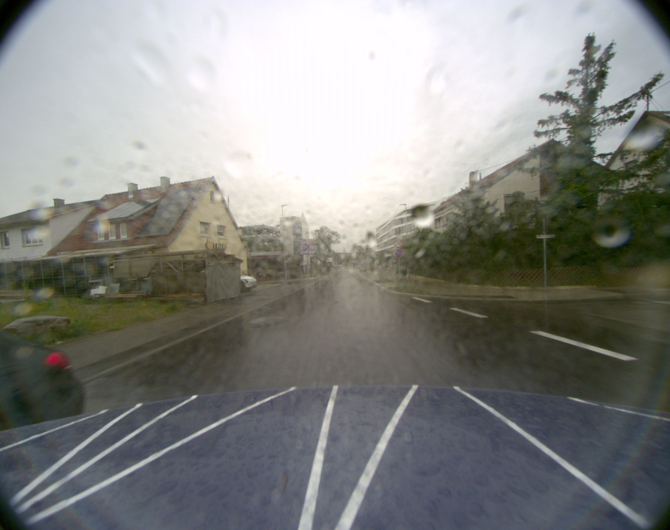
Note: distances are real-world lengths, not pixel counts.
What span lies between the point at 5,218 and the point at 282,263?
4626 cm

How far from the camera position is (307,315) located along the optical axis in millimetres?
8558

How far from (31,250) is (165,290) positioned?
65.3ft

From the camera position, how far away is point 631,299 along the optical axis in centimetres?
860

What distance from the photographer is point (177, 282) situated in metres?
11.3

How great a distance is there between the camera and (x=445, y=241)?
14727 mm

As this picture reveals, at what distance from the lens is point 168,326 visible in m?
7.36

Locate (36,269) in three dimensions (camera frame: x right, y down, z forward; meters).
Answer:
(-17.60, 0.09, 13.79)

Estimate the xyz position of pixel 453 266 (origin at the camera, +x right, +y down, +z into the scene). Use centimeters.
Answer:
(734, -8, 1477)

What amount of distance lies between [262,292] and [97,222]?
549 inches

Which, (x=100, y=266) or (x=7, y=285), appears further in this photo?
(x=7, y=285)

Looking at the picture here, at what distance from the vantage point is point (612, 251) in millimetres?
9636

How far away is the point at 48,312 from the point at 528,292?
19.4 m

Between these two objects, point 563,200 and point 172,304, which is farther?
point 563,200

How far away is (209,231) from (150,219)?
400 centimetres

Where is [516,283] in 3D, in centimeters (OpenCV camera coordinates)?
(832, 73, 1089)

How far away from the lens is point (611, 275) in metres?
9.97

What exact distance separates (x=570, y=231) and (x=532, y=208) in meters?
2.83

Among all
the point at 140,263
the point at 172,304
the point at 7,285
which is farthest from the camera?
the point at 7,285

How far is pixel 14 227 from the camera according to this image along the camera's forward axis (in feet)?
64.7

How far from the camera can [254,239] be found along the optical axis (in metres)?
65.1

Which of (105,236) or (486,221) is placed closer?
(486,221)

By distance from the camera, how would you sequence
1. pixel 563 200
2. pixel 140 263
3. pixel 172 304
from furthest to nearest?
pixel 140 263 > pixel 563 200 > pixel 172 304
